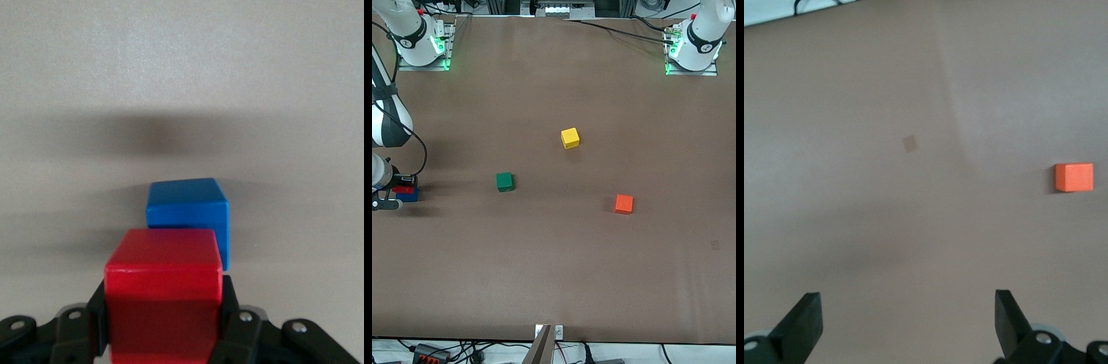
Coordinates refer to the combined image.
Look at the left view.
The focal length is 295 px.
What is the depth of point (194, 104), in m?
0.202
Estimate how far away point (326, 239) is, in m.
0.241
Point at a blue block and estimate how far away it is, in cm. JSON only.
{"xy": [189, 214], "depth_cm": 17.5}
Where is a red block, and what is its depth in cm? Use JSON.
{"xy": [163, 291], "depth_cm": 12.6}
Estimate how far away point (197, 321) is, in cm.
12.7
